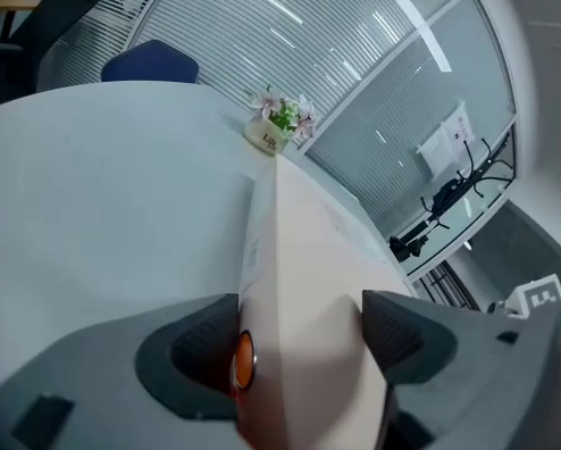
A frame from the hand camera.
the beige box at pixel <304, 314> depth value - 0.083 m
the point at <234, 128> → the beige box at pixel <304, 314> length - 0.457 m
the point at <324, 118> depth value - 0.697 m
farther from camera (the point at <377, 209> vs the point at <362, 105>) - The point at <377, 209>
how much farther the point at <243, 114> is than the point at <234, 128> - 0.183 m
